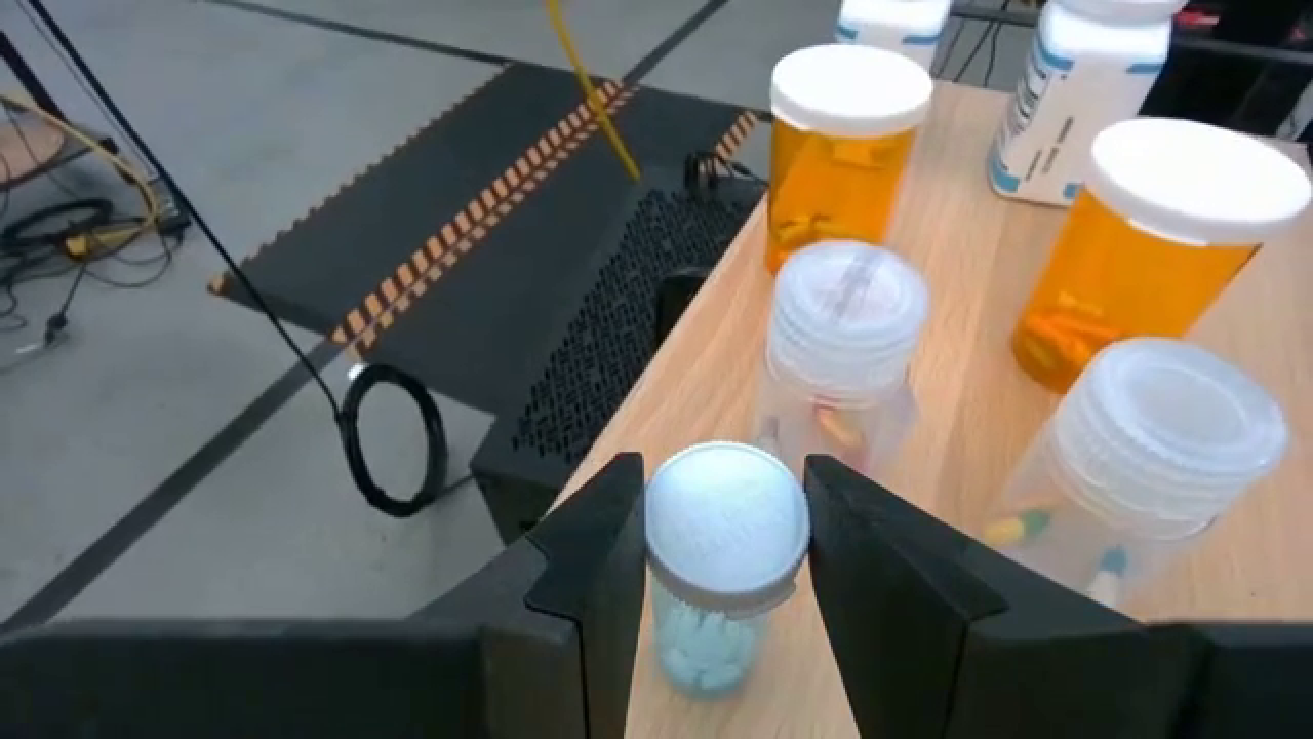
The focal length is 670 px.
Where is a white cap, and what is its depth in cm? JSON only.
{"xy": [850, 91], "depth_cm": 18.0}
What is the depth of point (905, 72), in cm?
18.4
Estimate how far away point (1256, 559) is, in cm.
15.6
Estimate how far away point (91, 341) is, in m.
1.620
